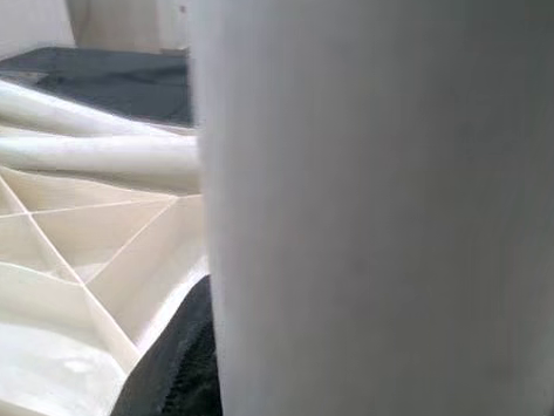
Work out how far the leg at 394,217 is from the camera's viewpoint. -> Approx. 4.6 centimetres.
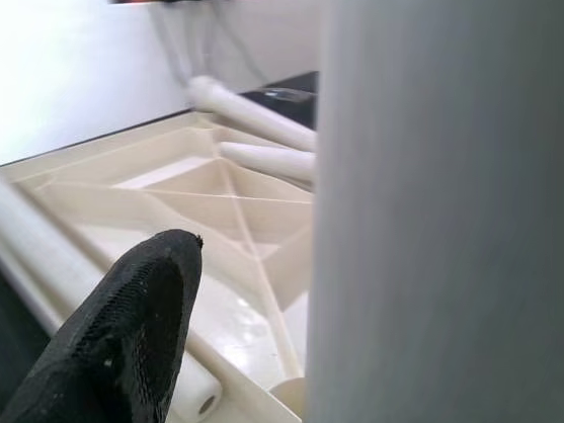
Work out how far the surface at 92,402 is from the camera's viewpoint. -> Approx. 6.1 centimetres.
